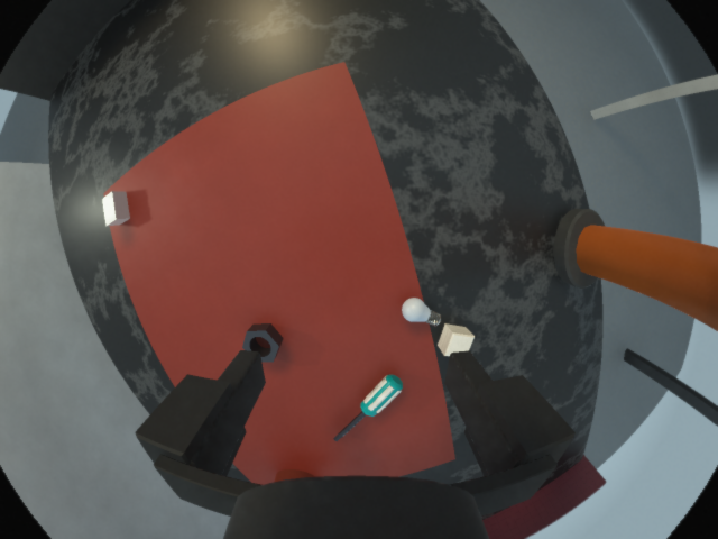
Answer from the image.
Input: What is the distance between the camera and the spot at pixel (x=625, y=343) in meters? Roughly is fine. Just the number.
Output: 1.18
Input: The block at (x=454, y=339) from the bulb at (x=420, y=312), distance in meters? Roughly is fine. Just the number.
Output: 0.04
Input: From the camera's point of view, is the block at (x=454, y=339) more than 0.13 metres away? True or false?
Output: True.
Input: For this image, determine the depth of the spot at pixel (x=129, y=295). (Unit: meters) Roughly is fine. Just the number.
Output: 0.21
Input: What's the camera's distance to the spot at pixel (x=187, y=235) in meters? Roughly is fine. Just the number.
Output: 0.20
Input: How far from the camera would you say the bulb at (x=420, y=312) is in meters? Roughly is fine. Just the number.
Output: 0.20
